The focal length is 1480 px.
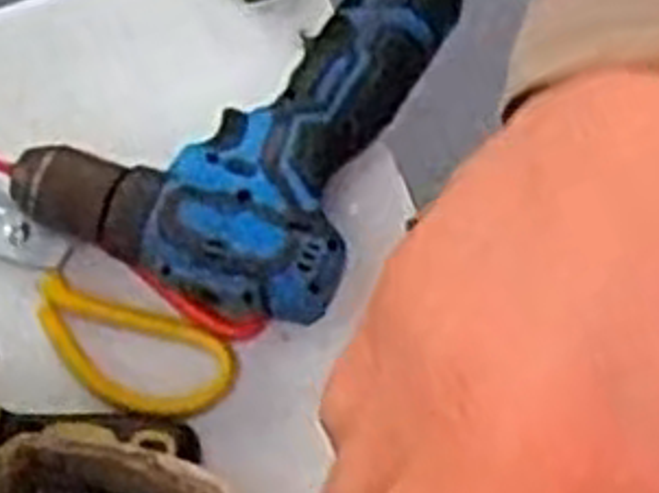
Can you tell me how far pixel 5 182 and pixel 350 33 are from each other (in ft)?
0.59

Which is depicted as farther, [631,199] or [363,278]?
[363,278]

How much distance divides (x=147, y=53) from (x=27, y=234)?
12.9 centimetres

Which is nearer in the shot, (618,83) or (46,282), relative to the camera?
(618,83)

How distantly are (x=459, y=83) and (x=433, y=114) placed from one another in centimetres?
2.2

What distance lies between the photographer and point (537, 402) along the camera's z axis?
23.9 centimetres

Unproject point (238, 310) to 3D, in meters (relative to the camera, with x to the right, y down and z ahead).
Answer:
(-0.043, 0.030, 0.695)

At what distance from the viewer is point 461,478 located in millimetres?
251

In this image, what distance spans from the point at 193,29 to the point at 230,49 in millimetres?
22

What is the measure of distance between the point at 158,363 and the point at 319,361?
0.08m

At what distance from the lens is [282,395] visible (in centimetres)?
71.2

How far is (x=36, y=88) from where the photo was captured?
77.3cm

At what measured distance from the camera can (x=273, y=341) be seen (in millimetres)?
716

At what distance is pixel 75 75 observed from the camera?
30.70 inches

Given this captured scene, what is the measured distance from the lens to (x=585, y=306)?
0.24m

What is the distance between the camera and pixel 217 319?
2.336ft

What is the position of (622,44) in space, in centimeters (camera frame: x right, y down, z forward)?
(4.9, -3.4, 25.8)

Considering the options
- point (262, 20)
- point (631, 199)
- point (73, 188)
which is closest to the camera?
point (631, 199)

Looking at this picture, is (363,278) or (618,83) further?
(363,278)

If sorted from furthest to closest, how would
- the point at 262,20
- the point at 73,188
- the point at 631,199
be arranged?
1. the point at 262,20
2. the point at 73,188
3. the point at 631,199

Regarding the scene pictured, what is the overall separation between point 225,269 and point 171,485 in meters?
0.10

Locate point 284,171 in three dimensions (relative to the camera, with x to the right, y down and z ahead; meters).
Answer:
(-0.021, -0.035, 0.705)

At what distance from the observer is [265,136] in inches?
27.79
